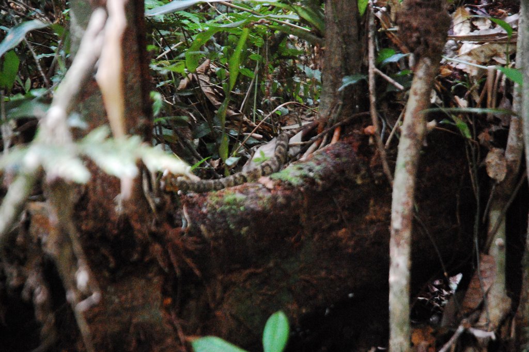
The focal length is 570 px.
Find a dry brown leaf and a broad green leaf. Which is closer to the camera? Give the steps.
Dry brown leaf: pixel (478, 282), depth: about 97.9 cm
Broad green leaf: pixel (237, 58), depth: about 110.7 cm
Compare the depths: 97.9 < 110.7
Answer: dry brown leaf
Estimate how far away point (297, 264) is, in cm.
94.0
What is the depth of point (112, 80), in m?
0.610
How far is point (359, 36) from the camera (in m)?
1.081
